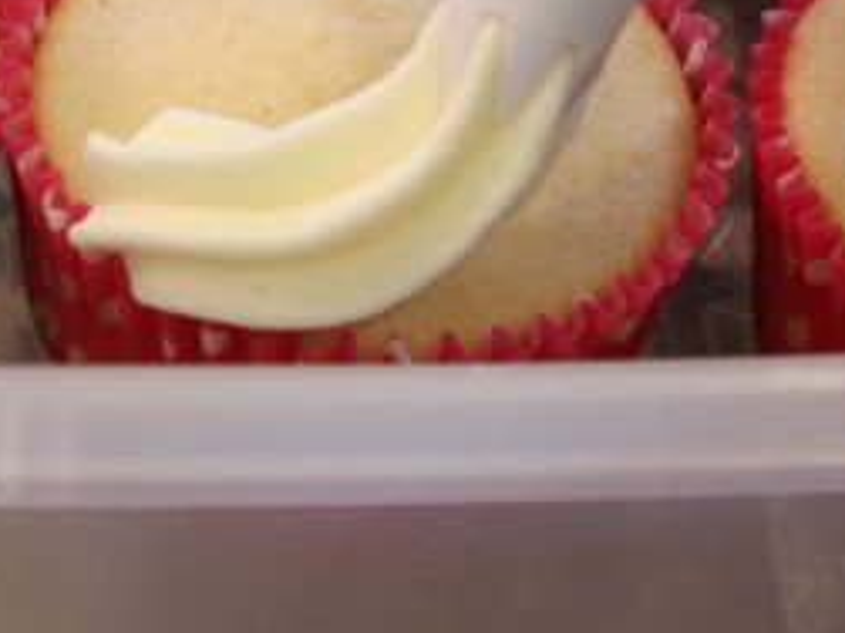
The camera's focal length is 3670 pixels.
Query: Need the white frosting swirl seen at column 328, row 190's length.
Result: I'd put the white frosting swirl seen at column 328, row 190 at 1.7 in.
